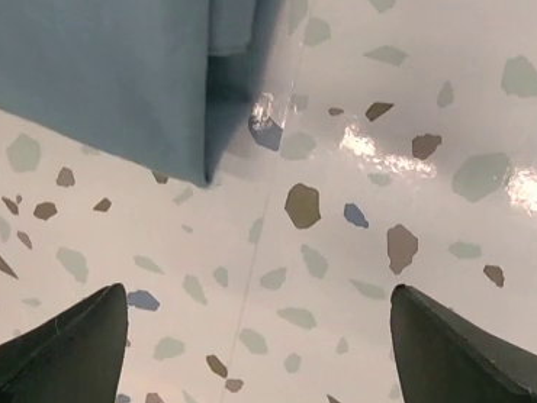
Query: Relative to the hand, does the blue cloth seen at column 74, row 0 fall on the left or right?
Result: Left
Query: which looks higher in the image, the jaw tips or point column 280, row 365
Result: The jaw tips
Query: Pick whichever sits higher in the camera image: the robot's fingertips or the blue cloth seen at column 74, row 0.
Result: The blue cloth seen at column 74, row 0
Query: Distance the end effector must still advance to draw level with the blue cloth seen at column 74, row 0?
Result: 9.9 cm
